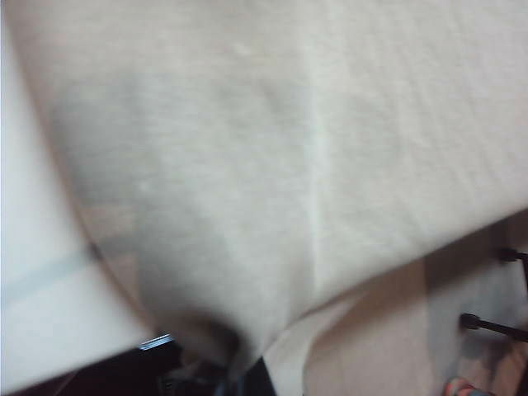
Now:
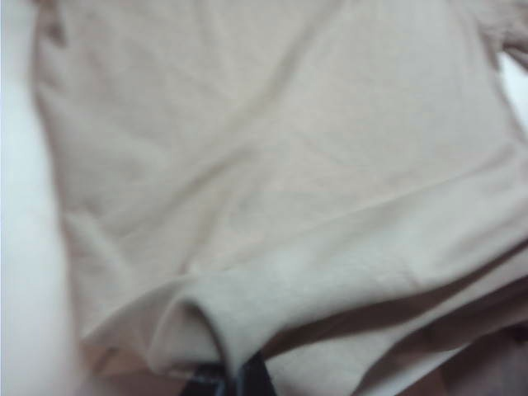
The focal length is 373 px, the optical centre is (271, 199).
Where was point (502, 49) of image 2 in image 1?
out of view
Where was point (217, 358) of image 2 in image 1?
on the gripper
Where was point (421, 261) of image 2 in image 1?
out of view
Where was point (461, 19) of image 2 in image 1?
out of view
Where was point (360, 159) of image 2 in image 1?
out of view
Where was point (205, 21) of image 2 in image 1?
out of view
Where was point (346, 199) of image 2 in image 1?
out of view
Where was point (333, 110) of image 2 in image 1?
out of view
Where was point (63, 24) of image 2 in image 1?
out of view
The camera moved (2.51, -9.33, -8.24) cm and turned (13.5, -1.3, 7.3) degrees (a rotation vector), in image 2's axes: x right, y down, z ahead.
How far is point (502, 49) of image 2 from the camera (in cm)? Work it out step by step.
Match in image 1: out of view, so can't triangulate
Estimated depth: about 51.6 cm
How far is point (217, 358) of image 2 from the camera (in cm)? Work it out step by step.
Match in image 1: it moves with the camera, so can't triangulate
Estimated depth: about 8.5 cm
